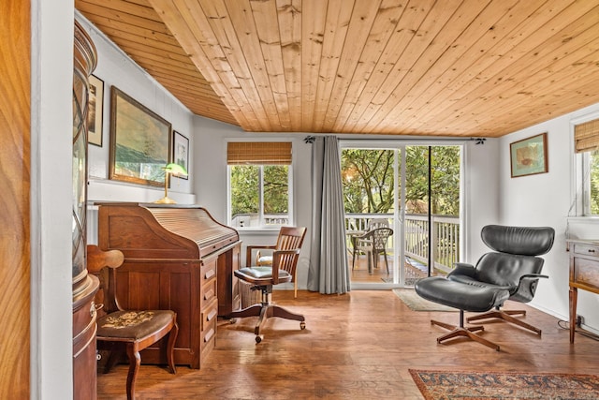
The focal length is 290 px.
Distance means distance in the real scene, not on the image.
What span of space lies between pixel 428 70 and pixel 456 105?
0.92 m

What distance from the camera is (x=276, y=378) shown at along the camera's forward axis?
2.00 m

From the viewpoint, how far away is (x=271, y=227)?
13.7 feet

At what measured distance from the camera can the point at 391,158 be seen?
452 centimetres

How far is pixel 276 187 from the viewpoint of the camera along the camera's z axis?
421cm

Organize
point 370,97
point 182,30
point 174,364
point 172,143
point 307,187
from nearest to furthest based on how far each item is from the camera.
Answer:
1. point 182,30
2. point 174,364
3. point 370,97
4. point 172,143
5. point 307,187

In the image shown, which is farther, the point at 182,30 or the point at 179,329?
the point at 179,329

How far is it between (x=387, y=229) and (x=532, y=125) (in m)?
2.21

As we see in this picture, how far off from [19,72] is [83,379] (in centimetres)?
90

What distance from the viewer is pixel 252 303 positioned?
3602mm

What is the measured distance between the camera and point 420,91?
8.16 ft

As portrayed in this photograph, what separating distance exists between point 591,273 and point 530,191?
1.50 m

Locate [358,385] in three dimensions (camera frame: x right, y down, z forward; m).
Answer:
(0.39, 1.23, 1.93)

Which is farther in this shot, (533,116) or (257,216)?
(257,216)

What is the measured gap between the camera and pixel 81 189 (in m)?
1.04

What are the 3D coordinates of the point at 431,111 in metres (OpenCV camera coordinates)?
(1.37, -0.92, 3.01)

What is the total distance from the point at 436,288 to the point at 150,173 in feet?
9.70

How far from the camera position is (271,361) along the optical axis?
7.28 ft

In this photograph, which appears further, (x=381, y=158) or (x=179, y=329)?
(x=381, y=158)

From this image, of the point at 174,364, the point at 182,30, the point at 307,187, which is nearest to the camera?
the point at 182,30

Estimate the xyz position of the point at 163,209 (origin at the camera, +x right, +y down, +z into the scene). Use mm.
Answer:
(-1079, 74, 2309)

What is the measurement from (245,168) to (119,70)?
204cm

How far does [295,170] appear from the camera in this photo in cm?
414
